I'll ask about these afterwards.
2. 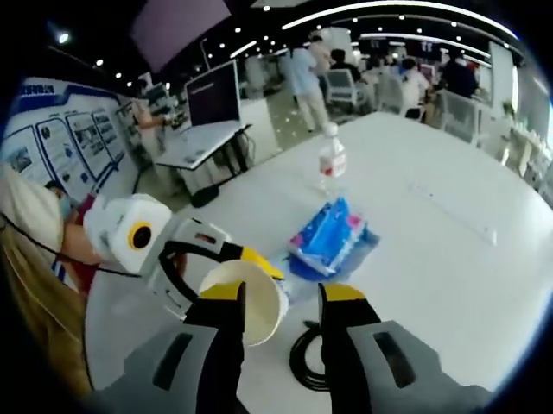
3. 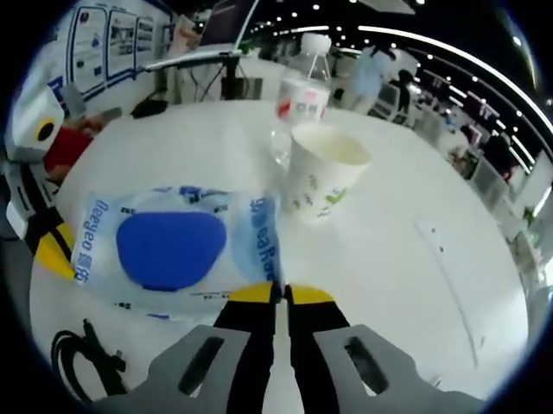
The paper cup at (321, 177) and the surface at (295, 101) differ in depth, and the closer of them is the paper cup at (321, 177).
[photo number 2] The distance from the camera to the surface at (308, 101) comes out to 242.4 cm.
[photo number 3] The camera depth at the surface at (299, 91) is 17.0 cm.
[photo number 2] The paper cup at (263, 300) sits 12.6 cm from the camera.
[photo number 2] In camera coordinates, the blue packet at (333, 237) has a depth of 31.1 cm.
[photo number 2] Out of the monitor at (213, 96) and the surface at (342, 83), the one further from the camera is the surface at (342, 83).
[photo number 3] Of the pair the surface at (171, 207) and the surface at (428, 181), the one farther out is the surface at (428, 181).
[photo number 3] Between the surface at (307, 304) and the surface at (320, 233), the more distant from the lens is the surface at (320, 233).
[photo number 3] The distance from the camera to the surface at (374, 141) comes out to 39.5 cm.
